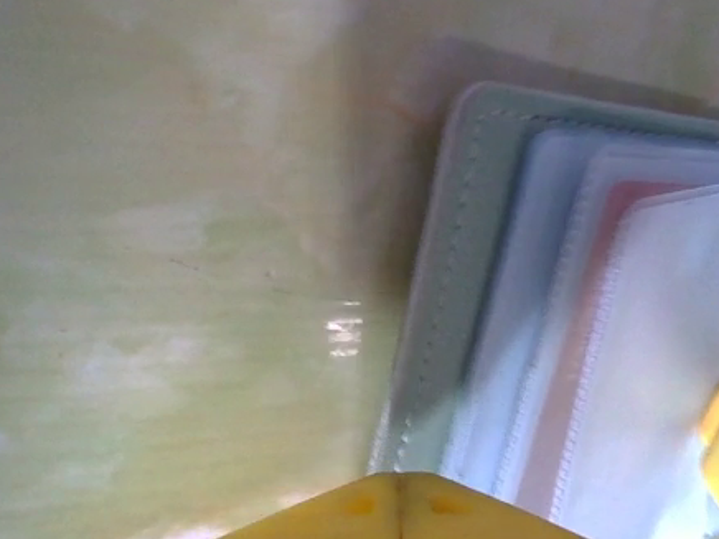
How far off is the spot at <714, 94> from whoever took this picture? Report lengths in millimeters.
=> 110 mm
How far off is the spot at <459, 473> from whoever took this picture? Report lengths in millimeters.
=> 110 mm
How far off is the spot at <241, 238> from whoever took this picture? Report lengths in millimeters.
=> 81 mm
